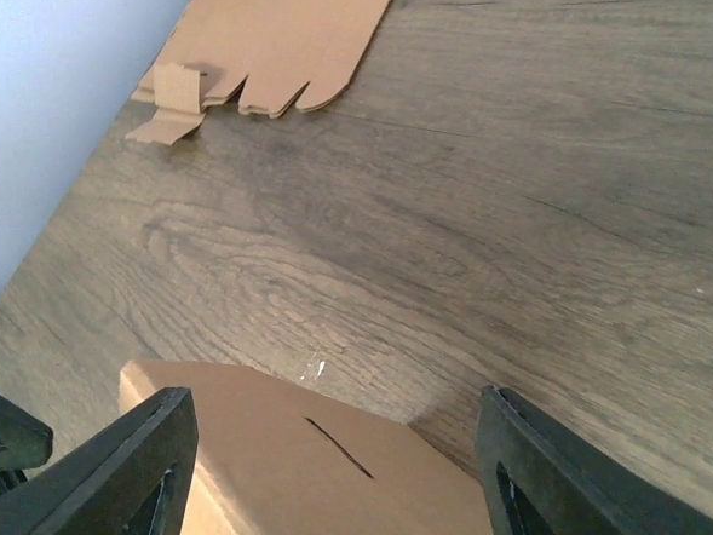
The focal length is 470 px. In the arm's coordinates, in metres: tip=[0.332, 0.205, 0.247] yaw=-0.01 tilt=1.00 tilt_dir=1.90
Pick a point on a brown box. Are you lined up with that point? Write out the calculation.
Brown box: at (294, 461)
Going straight down, the gripper lands at: (515, 463)
Offset right in the image ≈ -0.029 m
Offset up in the image ≈ -0.006 m
Image right, in the arm's axes = (cos(yaw), sin(yaw)) = (cos(-0.01), sin(-0.01)) = (1.000, -0.010)
Image up, in the arm's axes = (-sin(yaw), cos(yaw)) = (0.010, 1.000)
Move = offset right × image right + offset up × image up = -0.029 × (1.000, -0.010) + (-0.006) × (0.010, 1.000) = (-0.029, -0.006) m
Target = tip + move = (0.332, 0.205) + (-0.029, -0.006) = (0.303, 0.199) m
Length of the move = √((-0.029)² + (-0.006)²) = 0.030 m
Lined up (within 0.02 m)? 0.030 ≥ 0.02, so no
